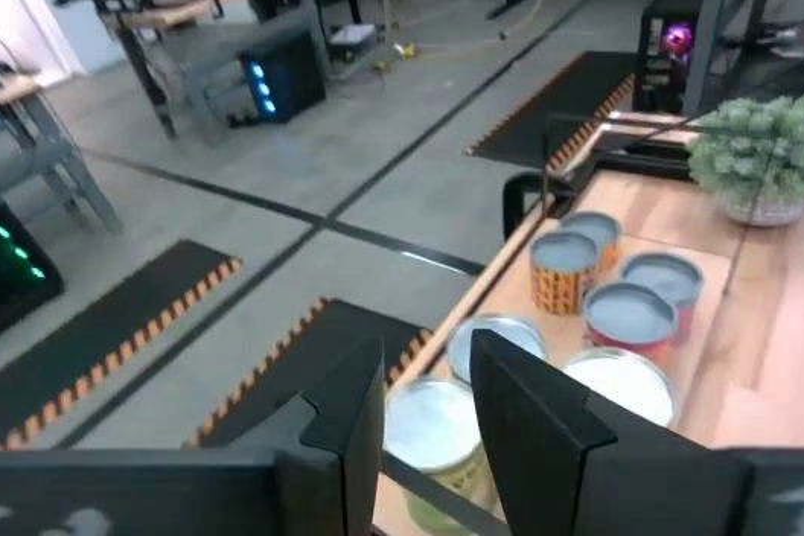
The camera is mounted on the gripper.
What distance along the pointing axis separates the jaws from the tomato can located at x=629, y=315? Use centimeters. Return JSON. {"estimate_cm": 23.8}
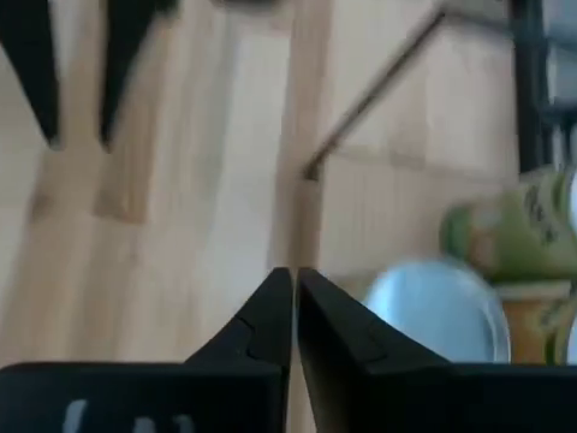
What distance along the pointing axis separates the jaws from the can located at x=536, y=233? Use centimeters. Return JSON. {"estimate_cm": 8.8}
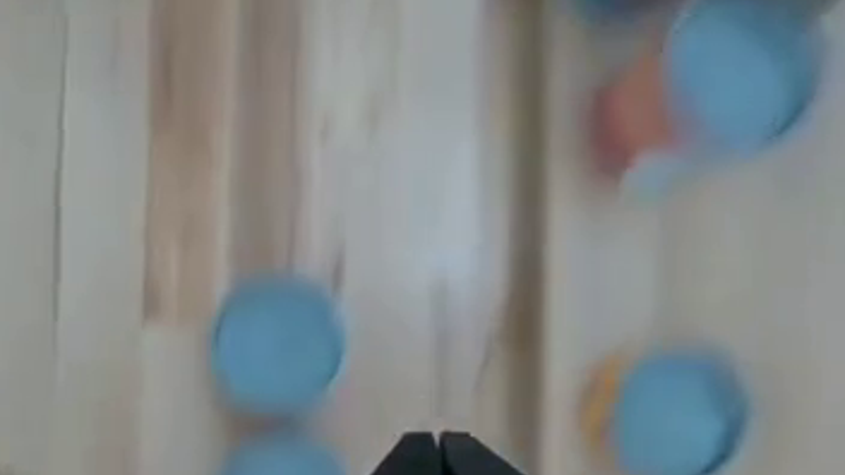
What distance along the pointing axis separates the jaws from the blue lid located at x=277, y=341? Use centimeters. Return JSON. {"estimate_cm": 23.8}
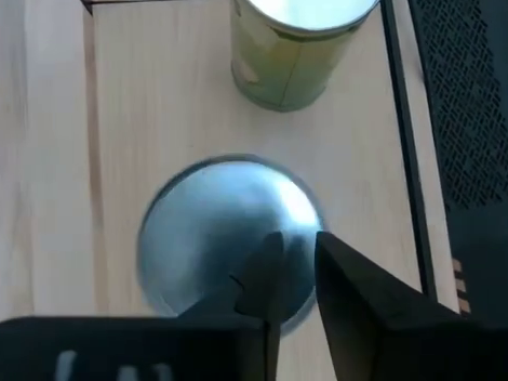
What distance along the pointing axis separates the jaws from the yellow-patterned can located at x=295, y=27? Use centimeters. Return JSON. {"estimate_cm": 5.5}
